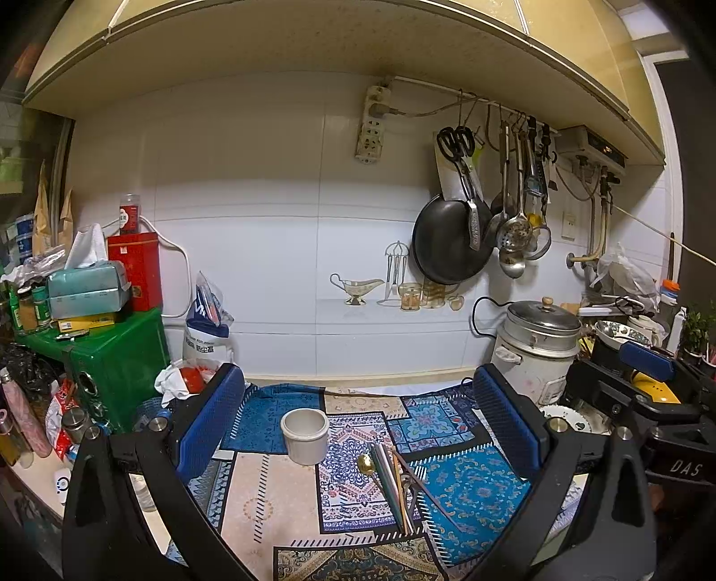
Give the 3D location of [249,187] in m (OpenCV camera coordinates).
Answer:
(-0.256, -0.238, 0.582)

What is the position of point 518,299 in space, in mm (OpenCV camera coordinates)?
(516, 38, 777)

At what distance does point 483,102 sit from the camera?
1.922 ft

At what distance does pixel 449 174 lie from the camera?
1.894 feet

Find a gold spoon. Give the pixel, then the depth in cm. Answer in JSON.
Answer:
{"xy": [367, 465], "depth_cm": 46.2}

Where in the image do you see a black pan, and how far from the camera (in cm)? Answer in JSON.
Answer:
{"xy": [448, 241], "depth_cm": 61.3}

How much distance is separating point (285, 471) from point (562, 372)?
68.9cm

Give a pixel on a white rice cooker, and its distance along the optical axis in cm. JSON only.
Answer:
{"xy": [535, 353], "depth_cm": 54.7}

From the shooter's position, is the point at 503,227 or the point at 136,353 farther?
the point at 503,227

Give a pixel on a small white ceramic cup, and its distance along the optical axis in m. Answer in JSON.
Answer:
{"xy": [305, 436], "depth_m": 0.438}

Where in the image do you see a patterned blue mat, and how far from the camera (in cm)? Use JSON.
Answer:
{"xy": [475, 487], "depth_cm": 39.7}

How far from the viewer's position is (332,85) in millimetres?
541

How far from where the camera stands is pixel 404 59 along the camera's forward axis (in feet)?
1.439

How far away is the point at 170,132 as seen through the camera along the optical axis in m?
0.502

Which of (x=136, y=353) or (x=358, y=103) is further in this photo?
(x=358, y=103)

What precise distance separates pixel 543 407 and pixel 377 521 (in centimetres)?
51.1

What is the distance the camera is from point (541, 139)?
0.593m

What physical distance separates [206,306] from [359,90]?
0.618 metres

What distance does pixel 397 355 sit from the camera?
29.60 inches

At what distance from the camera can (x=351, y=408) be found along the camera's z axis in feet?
2.182

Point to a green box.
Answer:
[112,358]

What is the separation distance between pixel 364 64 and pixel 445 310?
67.7 cm

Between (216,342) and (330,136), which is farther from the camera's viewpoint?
(330,136)
